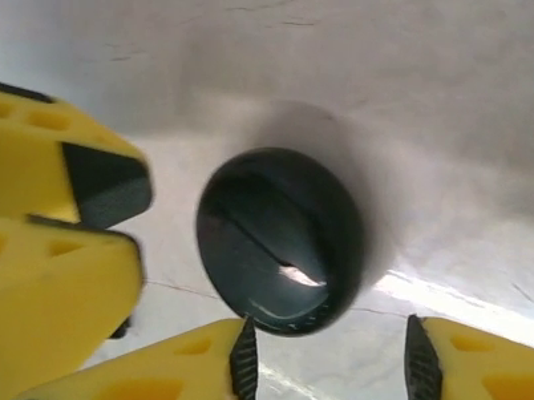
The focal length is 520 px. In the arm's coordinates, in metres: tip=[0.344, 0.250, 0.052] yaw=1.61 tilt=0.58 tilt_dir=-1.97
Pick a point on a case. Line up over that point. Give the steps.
Case: pixel (282, 239)
Where the gripper would land: (416, 258)
Error right in the picture ≈ -0.025 m
Error up in the picture ≈ 0.007 m
Picture right, in the arm's axes = (cos(yaw), sin(yaw)) = (cos(1.61), sin(1.61)) = (-0.039, 0.999)
Picture up, in the arm's axes = (-sin(yaw), cos(yaw)) = (-0.999, -0.039)
Move = error right * picture right + error up * picture up = -0.025 * (-0.039, 0.999) + 0.007 * (-0.999, -0.039) = (-0.006, -0.025) m
New position = tip + move = (0.344, 0.250) + (-0.006, -0.025) = (0.338, 0.225) m
Length of the move = sqrt((-0.006)^2 + (-0.025)^2) = 0.026 m
Lined up to begin with (within 0.02 m)? 0.026 >= 0.02, so no
